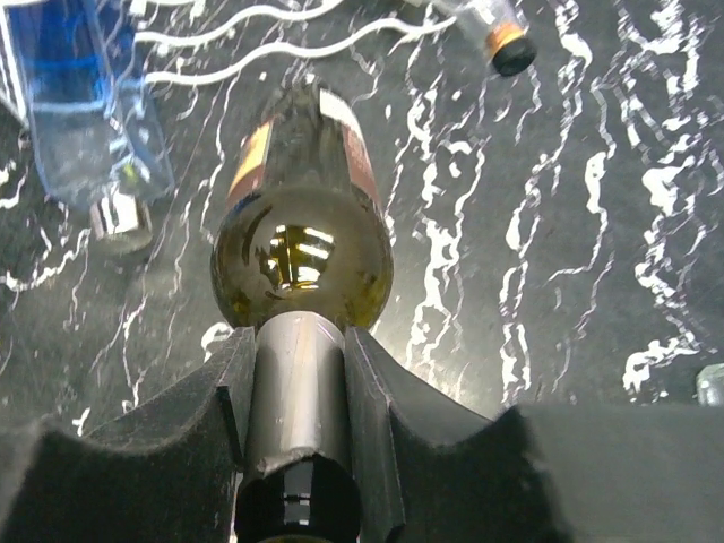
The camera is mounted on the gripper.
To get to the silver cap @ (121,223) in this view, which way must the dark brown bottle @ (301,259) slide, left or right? left
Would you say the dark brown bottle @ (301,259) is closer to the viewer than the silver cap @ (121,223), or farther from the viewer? closer
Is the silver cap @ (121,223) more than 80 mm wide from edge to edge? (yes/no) No.
